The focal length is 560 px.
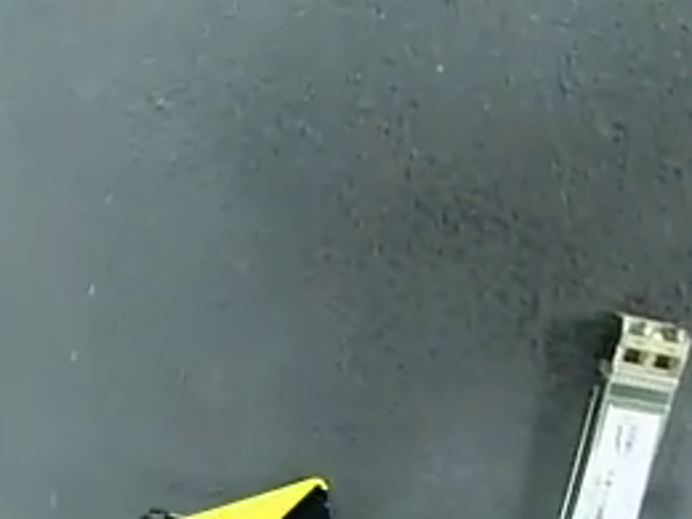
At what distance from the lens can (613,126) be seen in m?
0.10

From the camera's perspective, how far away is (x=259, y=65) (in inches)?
4.69

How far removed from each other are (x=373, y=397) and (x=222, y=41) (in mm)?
86

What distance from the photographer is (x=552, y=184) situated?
0.10m

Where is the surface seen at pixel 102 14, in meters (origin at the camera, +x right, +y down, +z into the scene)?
(-0.070, -0.063, 0.130)

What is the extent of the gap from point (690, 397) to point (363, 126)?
9.0 cm

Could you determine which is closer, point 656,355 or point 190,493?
point 656,355

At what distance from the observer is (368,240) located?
0.371 ft

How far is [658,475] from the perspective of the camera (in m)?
0.10

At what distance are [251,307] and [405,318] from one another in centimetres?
3.3

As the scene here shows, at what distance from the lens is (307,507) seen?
104mm

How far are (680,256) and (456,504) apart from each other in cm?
7.1

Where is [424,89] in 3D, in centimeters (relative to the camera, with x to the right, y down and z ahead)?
(1.5, -3.5, 11.1)

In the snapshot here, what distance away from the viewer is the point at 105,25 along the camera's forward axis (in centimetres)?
13.0

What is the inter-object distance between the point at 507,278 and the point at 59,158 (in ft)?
0.38

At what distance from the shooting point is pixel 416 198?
0.11 m

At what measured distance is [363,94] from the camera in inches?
4.48

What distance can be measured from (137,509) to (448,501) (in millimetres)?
79

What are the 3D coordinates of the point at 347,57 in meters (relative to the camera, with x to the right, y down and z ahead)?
(-0.002, -0.043, 0.115)

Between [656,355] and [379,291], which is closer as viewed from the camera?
[656,355]

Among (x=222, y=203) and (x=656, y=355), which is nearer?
(x=656, y=355)
